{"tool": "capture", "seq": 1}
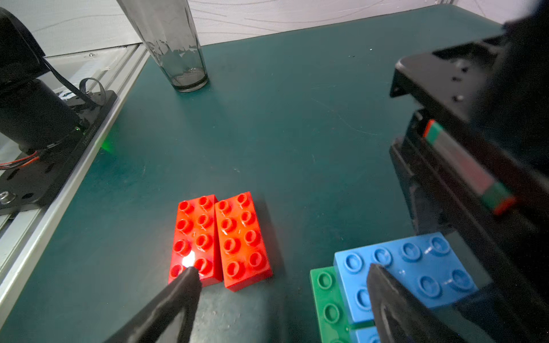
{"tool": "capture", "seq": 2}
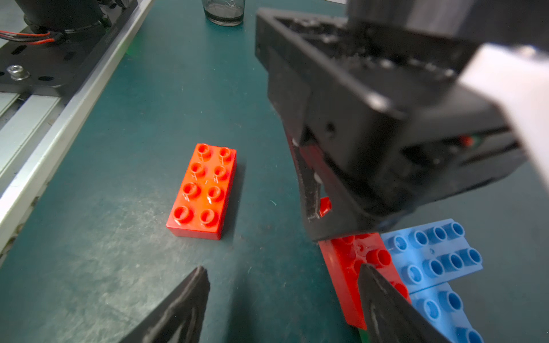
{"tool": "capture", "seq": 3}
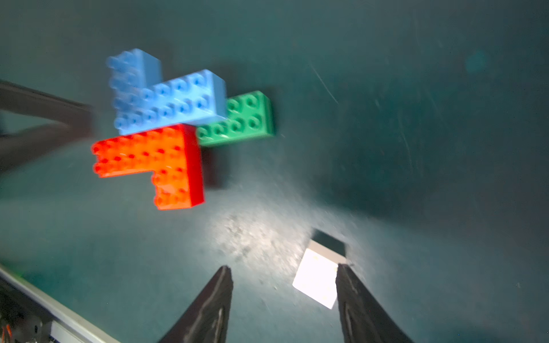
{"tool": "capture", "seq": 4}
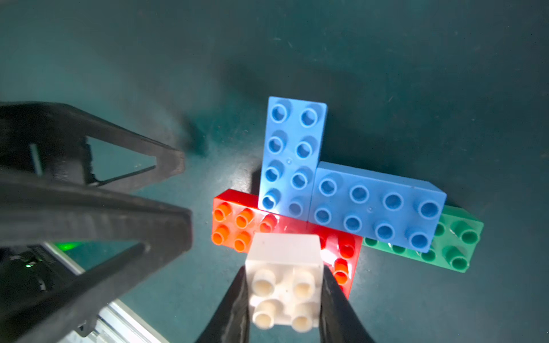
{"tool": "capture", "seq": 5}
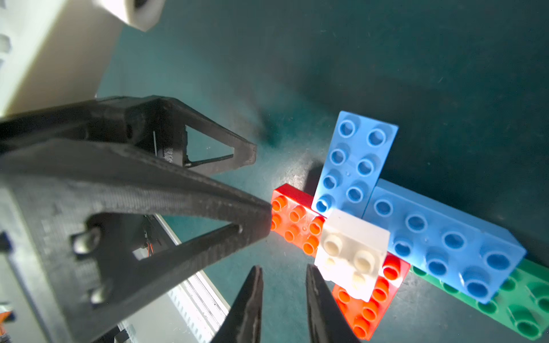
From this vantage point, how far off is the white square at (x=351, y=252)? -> ~9.7 centimeters.
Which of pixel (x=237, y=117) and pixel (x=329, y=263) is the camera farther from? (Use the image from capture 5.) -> Pixel (x=237, y=117).
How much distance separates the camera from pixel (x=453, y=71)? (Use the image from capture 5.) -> ~11.6 centimeters.
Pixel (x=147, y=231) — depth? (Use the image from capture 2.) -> ~13.8 centimeters.
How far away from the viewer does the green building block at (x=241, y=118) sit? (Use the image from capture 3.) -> ~16.0 centimeters.
